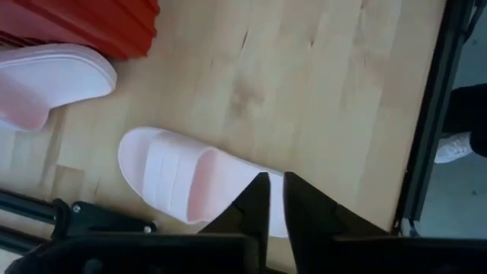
**Question:** Test item: indicate whether the pink slide near 186,177 is located left or right of the gripper.
**Answer:** Left.

**Question:** Does the TCP fall short of the pink slide near 186,177 after 21 centimetres along its heading? Return a boolean.
**Answer:** False

